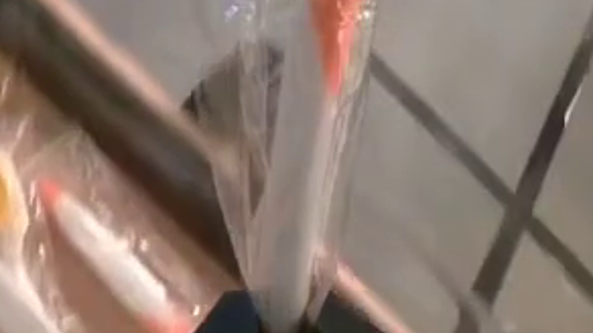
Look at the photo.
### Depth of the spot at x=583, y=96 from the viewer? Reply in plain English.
That's 2.37 metres.

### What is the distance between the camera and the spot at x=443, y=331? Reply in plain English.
Maybe 1.50 metres.

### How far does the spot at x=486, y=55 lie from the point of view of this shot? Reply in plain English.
That's 2.14 metres.

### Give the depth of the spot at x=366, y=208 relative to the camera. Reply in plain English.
Depth: 1.55 metres.

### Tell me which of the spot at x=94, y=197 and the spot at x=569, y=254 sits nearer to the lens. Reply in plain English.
The spot at x=94, y=197 sits closer.

